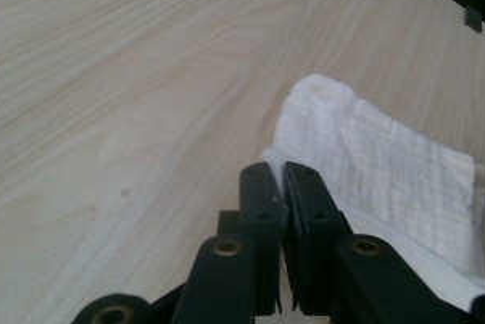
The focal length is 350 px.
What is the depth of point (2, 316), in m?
0.118
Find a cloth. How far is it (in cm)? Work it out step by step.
Pixel: (376, 158)
Endpoints: (285, 103), (482, 246)
Size in pixels = sqrt((482 - 285)**2 + (246 - 103)**2) = 243 px
Real size ~ 15.0 cm
Depth = focal length * real size / size in pixels = 350 * 15.0 / 243 = 21.6 cm
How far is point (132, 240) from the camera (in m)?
0.145
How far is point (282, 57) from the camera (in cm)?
23.8
